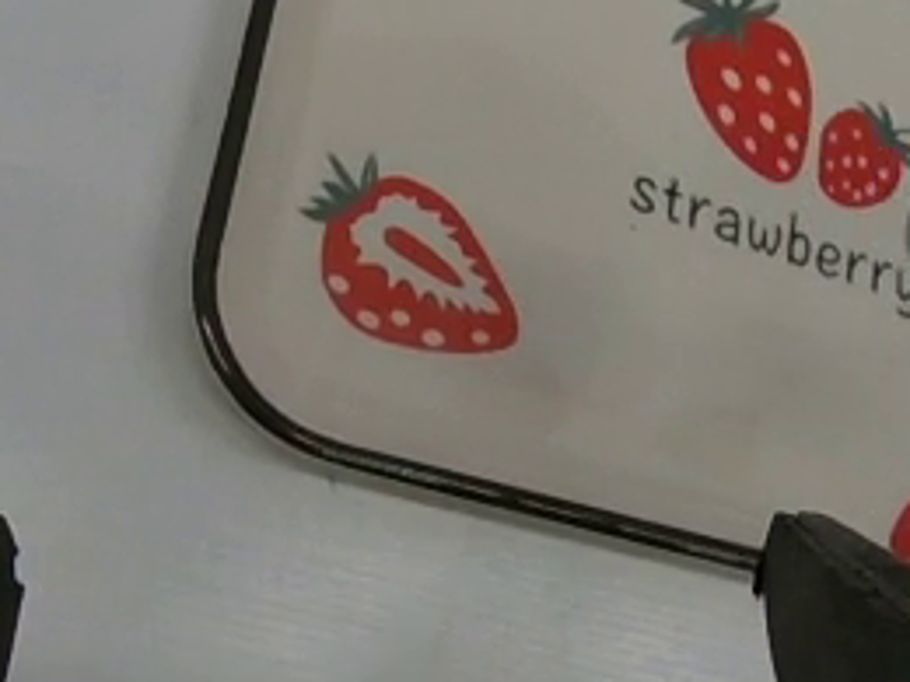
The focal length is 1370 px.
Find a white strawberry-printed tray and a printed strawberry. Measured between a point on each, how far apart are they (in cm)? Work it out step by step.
White strawberry-printed tray: at (635, 12), depth ≈ 41.4 cm
Printed strawberry: at (411, 281), depth ≈ 36.9 cm
Difference across the image ≈ 10.8 cm
Depth difference = 41.4 - 36.9 = 4.5 cm
Distance = √(difference across the image² + depth difference²) = √(10.8² + 4.5²) = 11.7 cm
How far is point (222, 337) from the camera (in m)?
0.337
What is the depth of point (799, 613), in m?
0.138
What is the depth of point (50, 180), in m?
0.339
